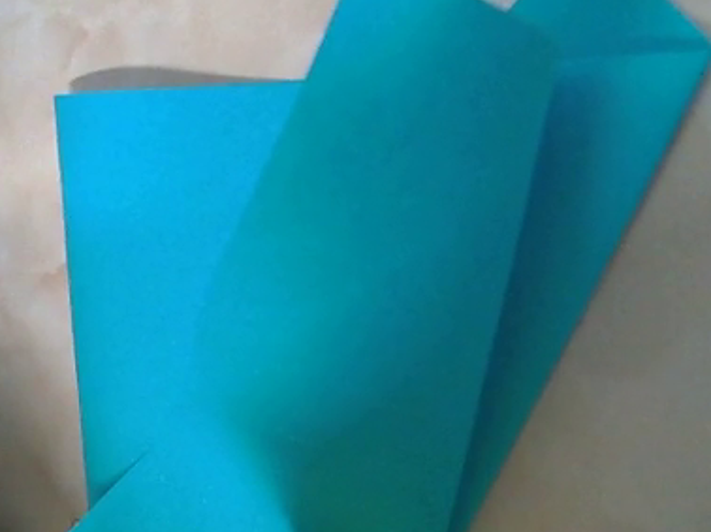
Question: how far the surface at 646,160 from the surface at 350,175
Use a full sentence.
Answer: A string stretched from the surface at 646,160 to the surface at 350,175 would measure 0.028 m.

Question: Let me know the depth of the surface at 501,155. Use a full sentence.
Answer: The depth of the surface at 501,155 is 0.069 m.

Question: what's the real distance the surface at 166,109 to the surface at 410,350
Use a full sentence.
Answer: The Euclidean distance from the surface at 166,109 to the surface at 410,350 measures 0.042 m.

Question: I want to know how far the surface at 410,350 is from the camera. Use a full sentence.
Answer: The surface at 410,350 sits 0.077 m from the camera.

Question: depth from camera for the surface at 166,109
Use a full sentence.
Answer: The estimated depth of the surface at 166,109 from the camera is 0.090 m.

Question: How long would a straight line from the surface at 540,375 to the surface at 501,155 be? Use a full sentence.
Answer: As the crow flies, the surface at 540,375 to the surface at 501,155 is 0.021 m.

